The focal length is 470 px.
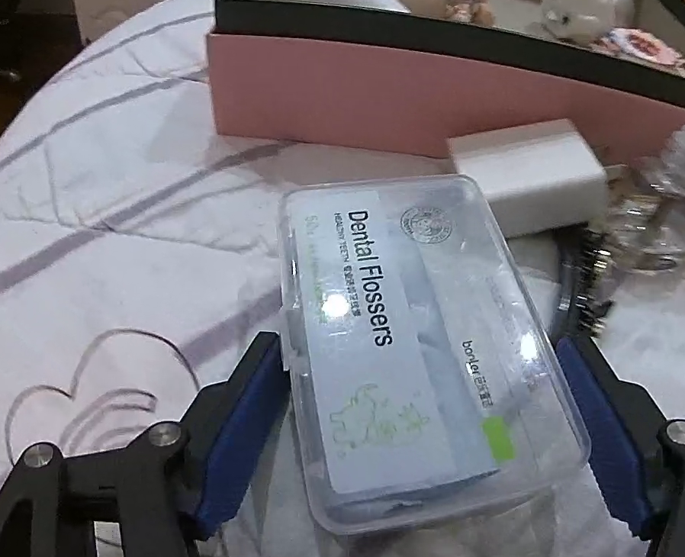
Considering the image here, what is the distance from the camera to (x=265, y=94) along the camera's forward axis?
16.3 cm

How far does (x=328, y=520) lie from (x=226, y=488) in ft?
0.063

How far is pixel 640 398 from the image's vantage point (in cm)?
7.7

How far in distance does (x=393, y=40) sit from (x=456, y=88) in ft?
0.095

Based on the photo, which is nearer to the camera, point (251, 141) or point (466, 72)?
point (466, 72)

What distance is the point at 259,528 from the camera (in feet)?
0.321

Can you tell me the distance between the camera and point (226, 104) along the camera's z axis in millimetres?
168

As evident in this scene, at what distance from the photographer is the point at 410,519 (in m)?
0.079

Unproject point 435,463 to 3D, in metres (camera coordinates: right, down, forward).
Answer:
(0.016, 0.035, 0.082)

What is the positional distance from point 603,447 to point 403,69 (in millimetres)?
132

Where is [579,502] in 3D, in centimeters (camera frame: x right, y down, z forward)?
(5.8, 6.1, 10.2)

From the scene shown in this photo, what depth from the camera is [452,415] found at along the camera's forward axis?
0.282 ft

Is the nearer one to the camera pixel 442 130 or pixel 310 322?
pixel 310 322

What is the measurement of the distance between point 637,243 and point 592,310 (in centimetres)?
3.8

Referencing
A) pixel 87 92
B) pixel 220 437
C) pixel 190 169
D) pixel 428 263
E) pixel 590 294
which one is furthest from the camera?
pixel 87 92

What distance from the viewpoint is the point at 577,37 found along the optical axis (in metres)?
0.238

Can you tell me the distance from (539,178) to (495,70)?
42 mm

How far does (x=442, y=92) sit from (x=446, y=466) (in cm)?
12.6

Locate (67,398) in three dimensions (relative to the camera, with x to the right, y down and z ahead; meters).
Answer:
(-0.076, 0.035, 0.111)

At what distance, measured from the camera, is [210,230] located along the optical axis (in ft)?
0.488

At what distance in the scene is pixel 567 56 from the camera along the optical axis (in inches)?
5.39

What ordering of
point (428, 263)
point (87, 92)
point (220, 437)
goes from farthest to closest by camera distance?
point (87, 92) > point (428, 263) > point (220, 437)
